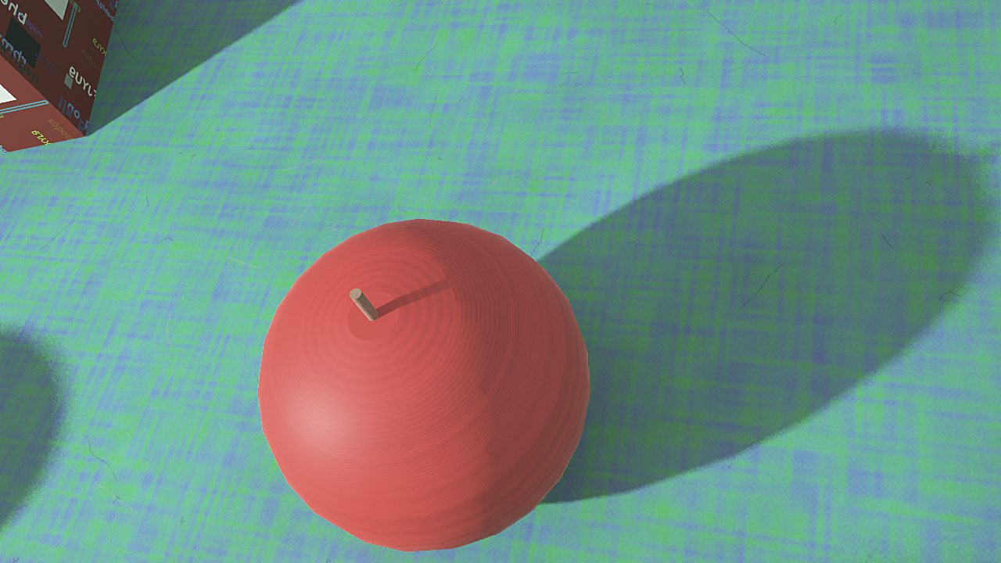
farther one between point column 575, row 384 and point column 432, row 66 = point column 432, row 66
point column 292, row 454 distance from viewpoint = 19.0 centimetres
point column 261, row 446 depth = 26.2 centimetres
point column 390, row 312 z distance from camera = 18.5 centimetres
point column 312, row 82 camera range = 33.2 centimetres
